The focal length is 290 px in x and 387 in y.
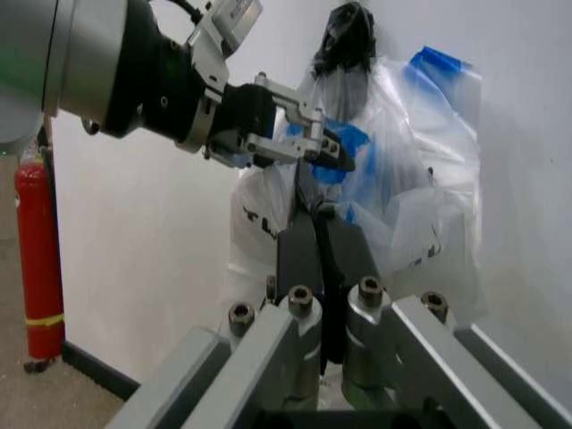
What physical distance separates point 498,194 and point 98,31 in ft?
1.38

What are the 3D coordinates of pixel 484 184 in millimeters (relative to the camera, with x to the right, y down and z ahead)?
(254, -32, 361)

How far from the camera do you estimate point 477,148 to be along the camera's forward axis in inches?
12.52

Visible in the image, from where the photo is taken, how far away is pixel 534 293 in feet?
1.14

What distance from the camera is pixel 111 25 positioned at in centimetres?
15.7

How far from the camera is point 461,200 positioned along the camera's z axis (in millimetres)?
309

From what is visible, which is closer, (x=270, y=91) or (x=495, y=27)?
(x=270, y=91)

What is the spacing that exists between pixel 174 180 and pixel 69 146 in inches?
14.39

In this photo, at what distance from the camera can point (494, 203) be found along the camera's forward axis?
1.174ft

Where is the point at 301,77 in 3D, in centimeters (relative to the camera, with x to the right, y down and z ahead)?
(3.0, -16.4, 45.1)

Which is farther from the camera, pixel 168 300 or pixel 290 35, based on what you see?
pixel 168 300

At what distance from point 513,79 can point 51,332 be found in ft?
3.70

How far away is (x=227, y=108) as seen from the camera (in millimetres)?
205

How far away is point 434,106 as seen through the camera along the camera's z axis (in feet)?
1.12

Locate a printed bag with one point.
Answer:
(255,222)

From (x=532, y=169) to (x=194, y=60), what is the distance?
0.38 meters

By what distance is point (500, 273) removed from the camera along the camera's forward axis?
1.183 ft

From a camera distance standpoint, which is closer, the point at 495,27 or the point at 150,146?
the point at 495,27
